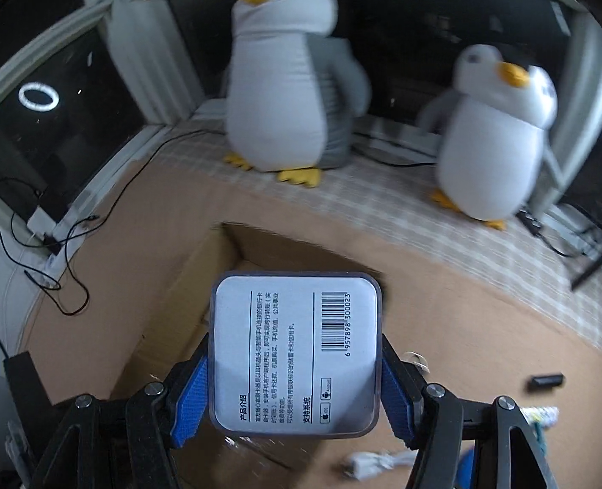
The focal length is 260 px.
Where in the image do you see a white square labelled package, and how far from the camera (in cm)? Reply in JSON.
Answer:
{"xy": [295, 352], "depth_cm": 9.6}

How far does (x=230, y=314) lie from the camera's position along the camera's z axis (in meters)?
0.102

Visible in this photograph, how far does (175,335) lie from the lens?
215 millimetres

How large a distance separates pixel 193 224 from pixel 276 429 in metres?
0.297

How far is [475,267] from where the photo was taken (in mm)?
241

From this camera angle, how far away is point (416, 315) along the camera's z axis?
0.225 meters

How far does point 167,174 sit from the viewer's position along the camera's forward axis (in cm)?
41.0

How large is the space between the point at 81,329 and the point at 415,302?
445 millimetres

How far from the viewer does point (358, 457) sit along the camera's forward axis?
0.521ft

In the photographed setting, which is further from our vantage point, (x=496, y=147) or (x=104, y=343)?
(x=104, y=343)

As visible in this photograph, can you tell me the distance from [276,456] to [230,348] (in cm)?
15.6

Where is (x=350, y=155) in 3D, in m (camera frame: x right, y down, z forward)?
(0.072, -0.129, 0.359)

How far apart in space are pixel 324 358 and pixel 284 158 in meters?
0.274

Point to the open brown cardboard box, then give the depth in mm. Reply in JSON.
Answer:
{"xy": [157, 314], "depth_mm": 193}

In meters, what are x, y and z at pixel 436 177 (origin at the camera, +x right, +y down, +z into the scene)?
(0.170, -0.088, 0.291)

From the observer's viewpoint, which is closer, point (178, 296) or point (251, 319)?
point (251, 319)

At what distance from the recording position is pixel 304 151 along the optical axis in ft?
1.019

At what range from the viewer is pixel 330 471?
160 mm

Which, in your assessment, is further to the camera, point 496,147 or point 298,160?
point 298,160
